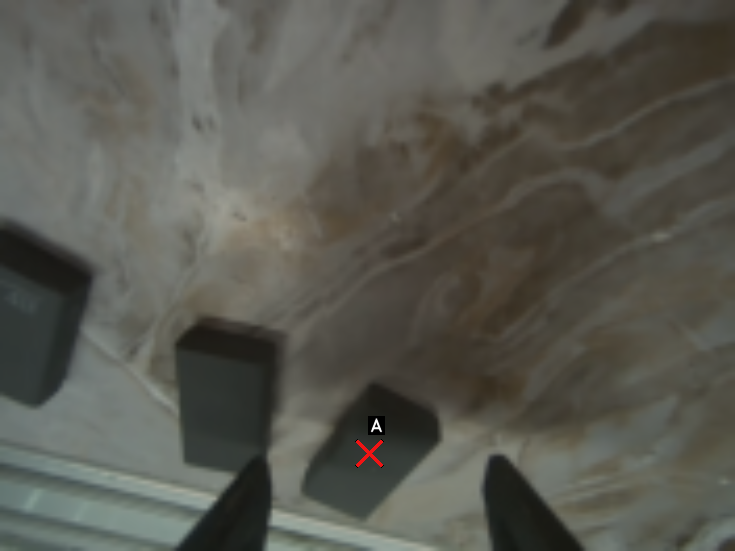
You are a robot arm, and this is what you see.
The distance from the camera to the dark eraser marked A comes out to 10.4 cm.
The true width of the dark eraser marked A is 2.6 cm.
